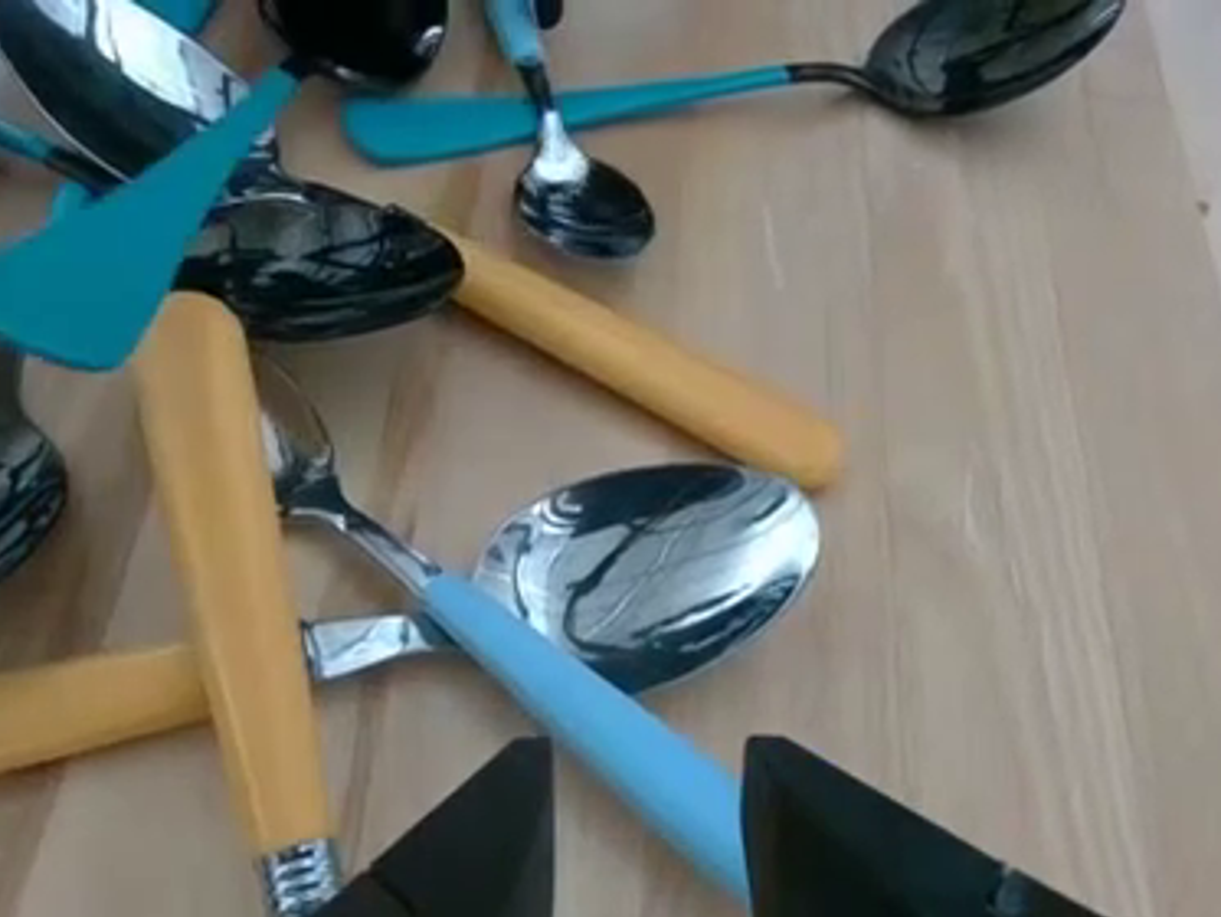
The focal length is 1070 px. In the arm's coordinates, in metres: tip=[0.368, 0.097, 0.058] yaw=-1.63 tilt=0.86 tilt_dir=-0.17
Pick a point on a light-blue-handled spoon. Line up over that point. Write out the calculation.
Light-blue-handled spoon: pixel (594, 722)
Going straight down, the gripper lands at: (554, 912)
Offset right in the image: about 0.003 m
Offset up in the image: about 0.026 m
Image right, in the arm's axes = (cos(yaw), sin(yaw)) = (cos(-1.63), sin(-1.63)) = (-0.059, -0.998)
Image up, in the arm's axes = (-sin(yaw), cos(yaw)) = (0.998, -0.059)
Move = offset right * image right + offset up * image up = 0.003 * (-0.059, -0.998) + 0.026 * (0.998, -0.059) = (0.026, -0.005) m
Target = tip + move = (0.368, 0.097) + (0.026, -0.005) = (0.394, 0.092) m
Length of the move = sqrt(0.026^2 + (-0.005)^2) = 0.026 m
Lined up before the move (within 0.02 m)? 0.026 >= 0.02, so no
